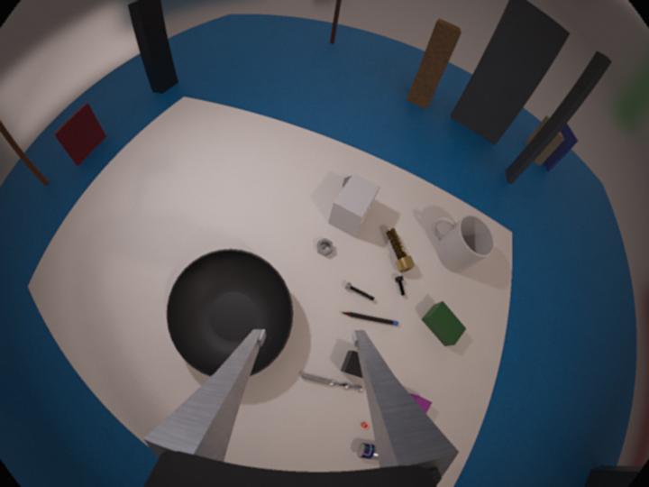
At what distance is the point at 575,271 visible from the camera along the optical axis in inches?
52.42

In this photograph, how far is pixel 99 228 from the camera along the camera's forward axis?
37.5 cm

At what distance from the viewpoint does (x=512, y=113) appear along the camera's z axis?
148.8 centimetres

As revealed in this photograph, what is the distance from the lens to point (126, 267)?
353 millimetres

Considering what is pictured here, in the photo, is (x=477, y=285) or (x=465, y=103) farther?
(x=465, y=103)

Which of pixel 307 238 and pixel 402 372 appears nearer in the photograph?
pixel 402 372

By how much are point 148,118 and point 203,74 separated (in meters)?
0.801

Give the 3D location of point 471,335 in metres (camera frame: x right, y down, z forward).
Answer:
(0.279, 0.175, 0.376)

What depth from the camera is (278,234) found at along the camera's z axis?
0.421 m

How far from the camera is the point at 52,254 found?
32.3 centimetres

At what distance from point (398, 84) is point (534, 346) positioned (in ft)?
8.496

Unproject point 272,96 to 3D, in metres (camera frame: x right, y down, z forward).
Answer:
(-0.420, -1.194, 1.681)

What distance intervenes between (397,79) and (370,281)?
259.7cm

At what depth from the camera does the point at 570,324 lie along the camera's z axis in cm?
110.1

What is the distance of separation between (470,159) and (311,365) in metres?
1.992

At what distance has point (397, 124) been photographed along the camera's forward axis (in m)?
1.688

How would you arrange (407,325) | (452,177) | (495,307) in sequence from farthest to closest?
(452,177)
(495,307)
(407,325)

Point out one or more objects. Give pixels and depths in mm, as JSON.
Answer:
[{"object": "block", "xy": [351, 364], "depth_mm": 309}, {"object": "bolt", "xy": [359, 291], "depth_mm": 385}, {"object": "bowl", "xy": [228, 309], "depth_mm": 350}, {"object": "pen", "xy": [370, 318], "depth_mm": 367}, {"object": "nut", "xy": [327, 243], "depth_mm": 418}, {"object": "battery", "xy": [368, 451], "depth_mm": 258}]
